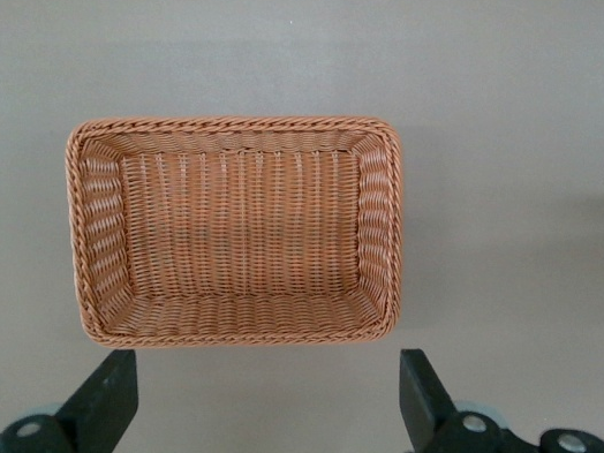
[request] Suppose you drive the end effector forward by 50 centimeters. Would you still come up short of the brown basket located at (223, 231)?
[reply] No.
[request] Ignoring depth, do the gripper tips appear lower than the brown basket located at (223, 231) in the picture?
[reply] Yes.
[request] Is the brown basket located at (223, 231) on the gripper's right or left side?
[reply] Left.
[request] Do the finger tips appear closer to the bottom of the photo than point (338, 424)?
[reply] No.
